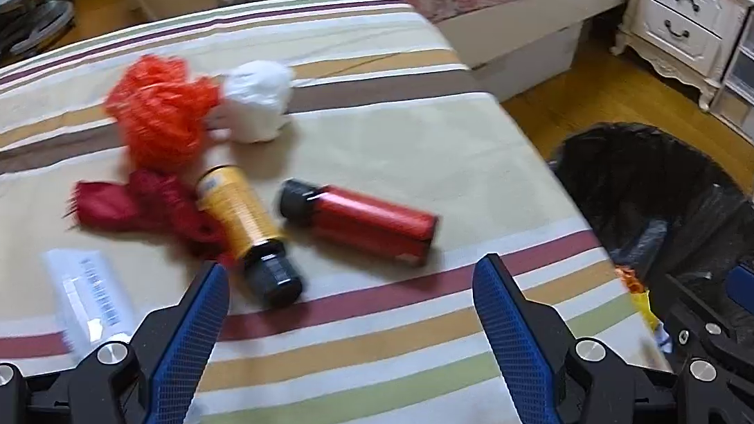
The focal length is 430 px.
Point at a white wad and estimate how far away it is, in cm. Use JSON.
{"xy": [258, 101], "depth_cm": 20.2}
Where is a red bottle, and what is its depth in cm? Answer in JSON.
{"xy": [362, 222], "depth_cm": 17.1}
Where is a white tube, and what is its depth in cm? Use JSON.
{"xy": [92, 303], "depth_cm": 13.2}
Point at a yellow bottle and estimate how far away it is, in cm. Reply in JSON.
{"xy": [248, 231], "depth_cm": 16.5}
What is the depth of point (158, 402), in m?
0.064
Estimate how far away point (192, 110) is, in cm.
20.1
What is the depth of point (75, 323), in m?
0.124
